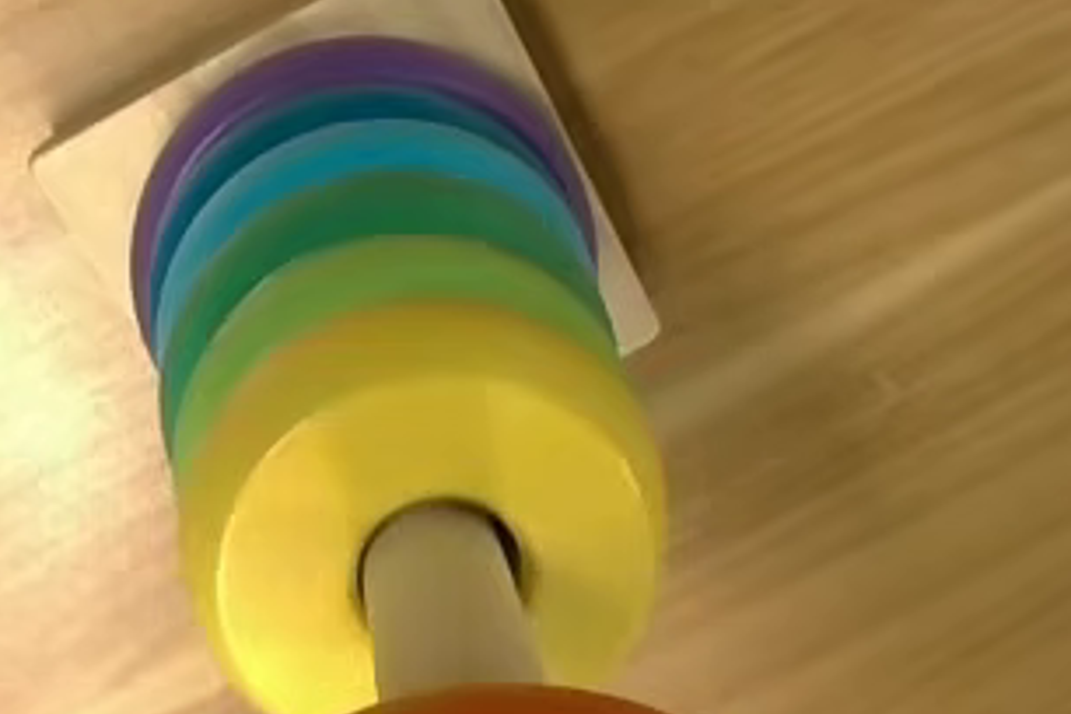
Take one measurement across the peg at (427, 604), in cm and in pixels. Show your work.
Physical size ≈ 1.4 cm
Endpoints: (365, 617), (520, 585)
Size in pixels = √((520 - 365)² + (617 - 585)²) = 158 px
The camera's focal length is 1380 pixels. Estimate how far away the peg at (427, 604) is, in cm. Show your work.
Depth = focal length × physical size / size in pixels = 1380 × 1.4 / 158 = 12.2 cm
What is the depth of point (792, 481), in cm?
29.7
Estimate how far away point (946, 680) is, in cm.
32.4
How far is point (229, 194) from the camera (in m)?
0.179
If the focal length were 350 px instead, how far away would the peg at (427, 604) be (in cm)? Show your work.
Depth = focal length × physical size / size in pixels = 350 × 1.4 / 158 = 3.1 cm
